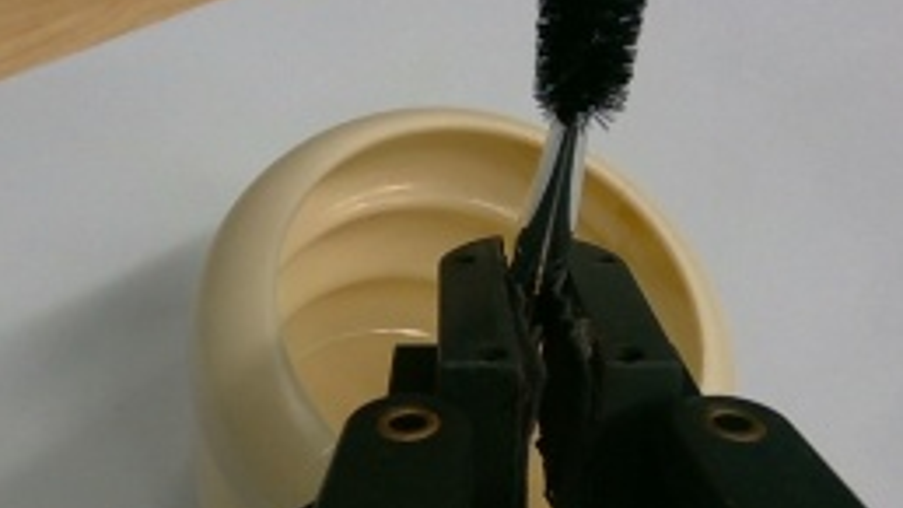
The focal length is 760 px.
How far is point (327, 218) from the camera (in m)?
0.162
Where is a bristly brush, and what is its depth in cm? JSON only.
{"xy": [582, 40], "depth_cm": 8.5}
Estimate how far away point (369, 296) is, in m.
0.208
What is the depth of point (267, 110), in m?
0.266
